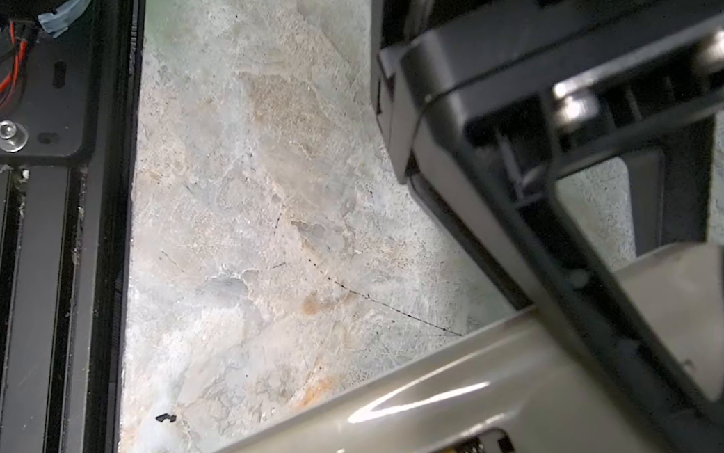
Q1. Relative to the camera, is the surface at (237, 14) farther off than the remote control at pixel (413, 399)? (yes/no)
A1. yes

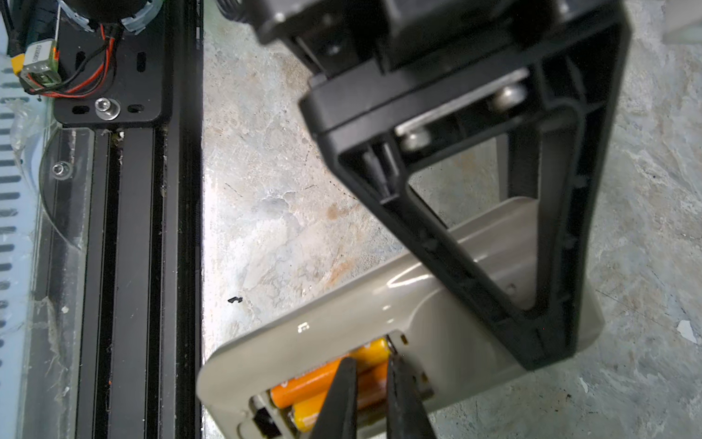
Q2. Relative to the camera, is the surface at (217, 243) farther off than the remote control at pixel (345, 308)? (yes/no)
A2. yes

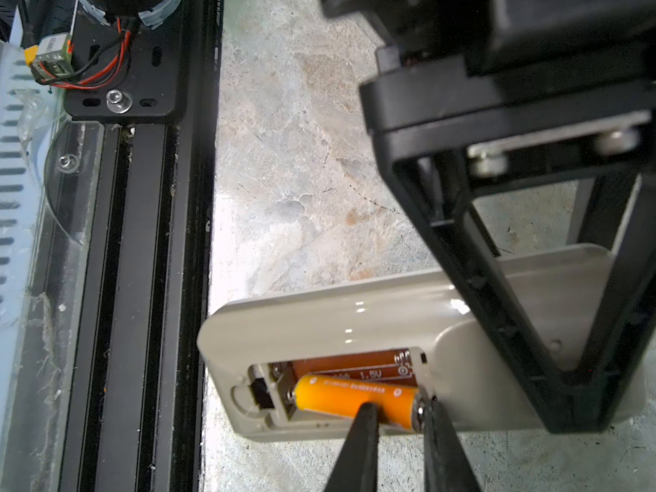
Q3. Relative to the camera, is the surface at (448, 234) farther off than the surface at (68, 299)? (yes/no)
A3. no

